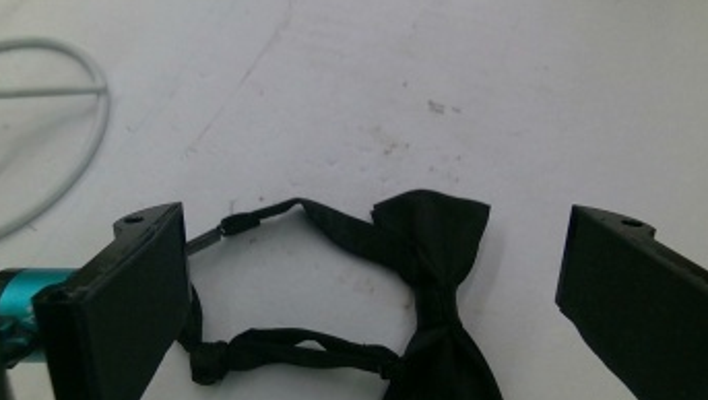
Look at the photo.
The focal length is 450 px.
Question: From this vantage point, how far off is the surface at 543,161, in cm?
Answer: Somewhere near 20.6cm.

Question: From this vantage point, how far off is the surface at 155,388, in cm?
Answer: I'd estimate 16.5cm.

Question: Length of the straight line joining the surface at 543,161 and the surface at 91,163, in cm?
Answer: About 21.6cm.

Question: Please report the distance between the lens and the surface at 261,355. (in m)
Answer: 0.160m, roughly.

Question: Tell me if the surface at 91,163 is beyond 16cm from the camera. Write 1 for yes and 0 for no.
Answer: 1

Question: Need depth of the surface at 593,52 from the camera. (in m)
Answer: Roughly 0.235m.

